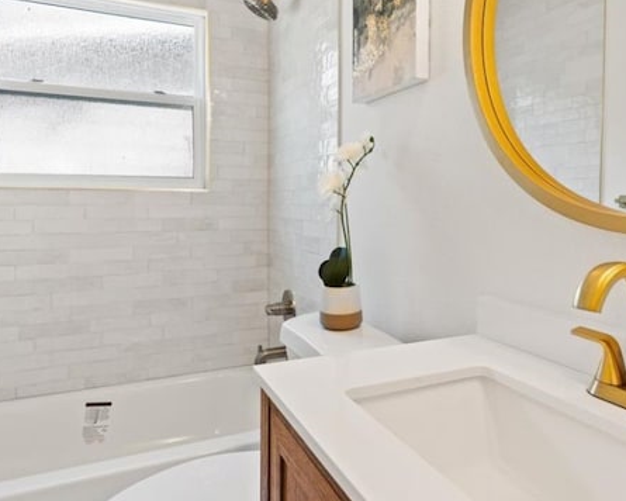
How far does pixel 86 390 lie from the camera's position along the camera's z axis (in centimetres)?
238

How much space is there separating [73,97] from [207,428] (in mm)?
1679

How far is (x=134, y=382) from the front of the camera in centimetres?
248

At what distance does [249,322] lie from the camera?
2.66m

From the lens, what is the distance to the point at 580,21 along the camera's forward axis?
0.78 meters

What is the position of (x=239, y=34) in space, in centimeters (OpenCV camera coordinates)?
(-37, -112, 249)

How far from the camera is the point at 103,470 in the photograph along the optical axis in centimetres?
166

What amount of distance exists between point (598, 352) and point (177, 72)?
232 centimetres

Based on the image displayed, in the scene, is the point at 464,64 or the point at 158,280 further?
the point at 158,280

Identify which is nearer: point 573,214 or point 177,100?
point 573,214

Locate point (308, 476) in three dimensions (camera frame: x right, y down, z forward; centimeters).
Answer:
(0, 31, 70)

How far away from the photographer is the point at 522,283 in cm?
94

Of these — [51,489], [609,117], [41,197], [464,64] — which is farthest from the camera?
[41,197]

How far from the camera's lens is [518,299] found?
949mm

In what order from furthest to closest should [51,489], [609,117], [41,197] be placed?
1. [41,197]
2. [51,489]
3. [609,117]

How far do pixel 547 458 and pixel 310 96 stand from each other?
5.43 ft

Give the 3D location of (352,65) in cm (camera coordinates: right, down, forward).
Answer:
(13, -62, 160)

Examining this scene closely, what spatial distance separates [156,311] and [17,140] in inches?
39.0

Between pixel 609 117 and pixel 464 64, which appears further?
pixel 464 64

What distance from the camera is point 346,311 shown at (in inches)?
54.7

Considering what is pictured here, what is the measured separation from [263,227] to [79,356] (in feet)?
3.39

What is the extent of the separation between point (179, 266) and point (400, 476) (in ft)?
6.90

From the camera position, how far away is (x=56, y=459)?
7.40 feet
